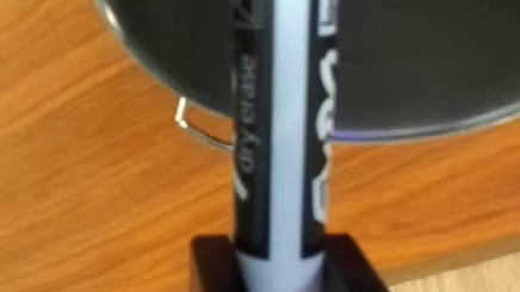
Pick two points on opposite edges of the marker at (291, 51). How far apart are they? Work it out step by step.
Physical size ≈ 1.6 cm
Edges: (236, 51), (336, 51)
Apparent size = 336 - 236 = 100 px
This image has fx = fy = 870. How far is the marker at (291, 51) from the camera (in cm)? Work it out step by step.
Depth = focal length · physical size / apparent size = 870 · 1.6 / 100 = 13.9 cm
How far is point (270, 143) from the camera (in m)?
0.145
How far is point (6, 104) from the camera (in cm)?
29.8
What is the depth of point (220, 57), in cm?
18.3
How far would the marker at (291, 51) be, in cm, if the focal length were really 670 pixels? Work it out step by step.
Depth = focal length · physical size / apparent size = 670 · 1.6 / 100 = 10.7 cm
